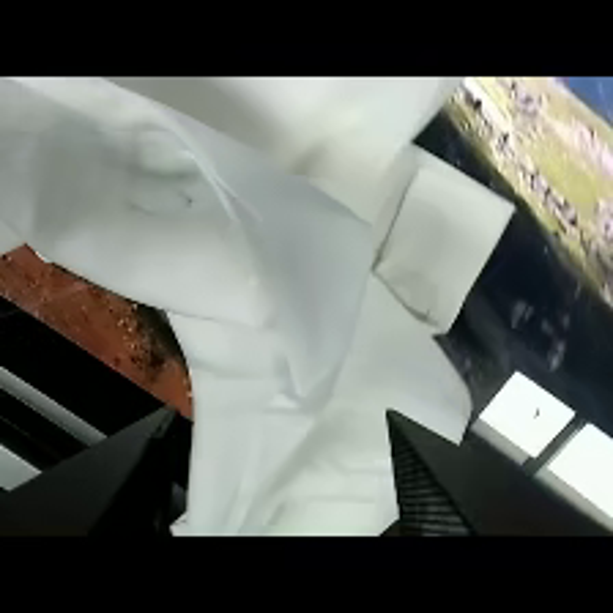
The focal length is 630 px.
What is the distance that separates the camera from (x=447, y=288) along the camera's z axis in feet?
1.173

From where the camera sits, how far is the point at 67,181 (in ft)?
1.000

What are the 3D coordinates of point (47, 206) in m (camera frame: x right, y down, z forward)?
(-0.106, -0.065, 0.304)

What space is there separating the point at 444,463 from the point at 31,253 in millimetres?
303

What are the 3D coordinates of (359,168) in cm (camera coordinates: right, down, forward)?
(5.1, -9.5, 34.5)

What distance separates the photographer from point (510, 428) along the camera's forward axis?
0.382 m

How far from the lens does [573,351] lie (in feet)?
1.195

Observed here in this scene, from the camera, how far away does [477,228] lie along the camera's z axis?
347 millimetres

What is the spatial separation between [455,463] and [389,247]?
8.59 inches

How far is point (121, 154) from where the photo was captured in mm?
304

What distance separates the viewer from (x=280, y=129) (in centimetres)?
34.5

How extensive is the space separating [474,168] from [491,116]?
2.8 cm

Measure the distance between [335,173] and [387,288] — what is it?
0.071 metres

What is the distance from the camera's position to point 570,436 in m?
0.379

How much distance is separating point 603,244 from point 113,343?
0.291 meters

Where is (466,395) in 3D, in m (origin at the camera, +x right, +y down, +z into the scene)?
(0.119, 0.033, 0.374)

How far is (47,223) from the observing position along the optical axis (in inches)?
11.93
